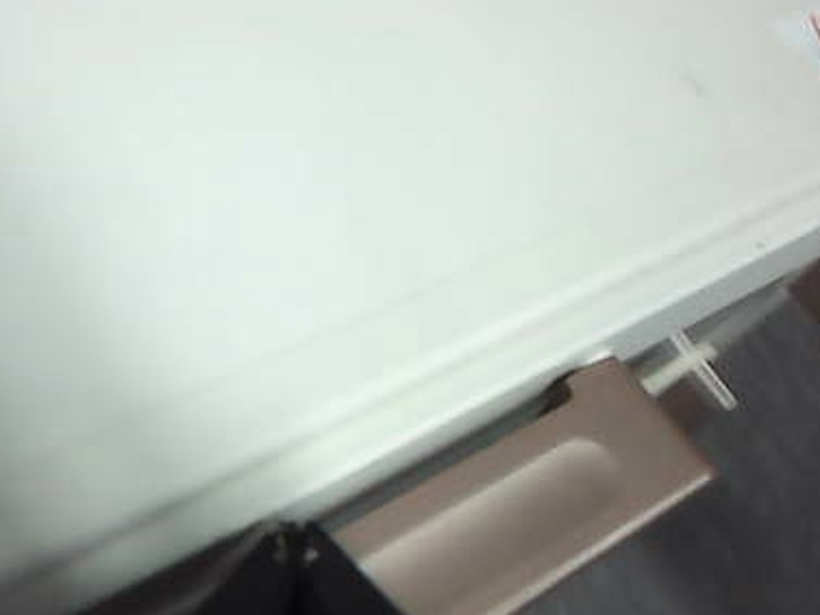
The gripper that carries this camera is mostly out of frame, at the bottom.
Question: What's the approach-axis offset to the beige handle from the fingertips? Reply in plain English.
Answer: 2.9 centimeters from the fingertips.

Question: Should the TCP slide left or right to align with the beige handle? Reply in plain English.
Answer: Right.

